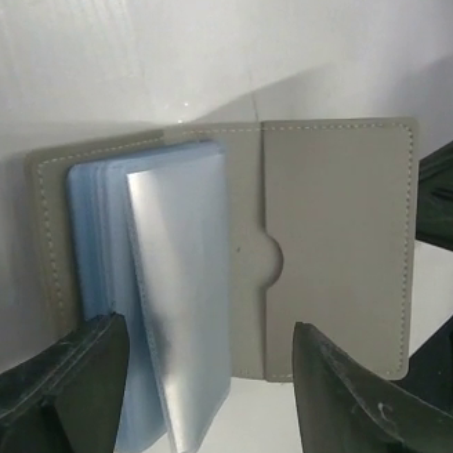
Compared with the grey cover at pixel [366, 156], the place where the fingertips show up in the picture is lower.
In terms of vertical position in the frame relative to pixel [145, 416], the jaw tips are further up.
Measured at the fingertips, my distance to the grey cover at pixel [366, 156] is 8.9 centimetres.
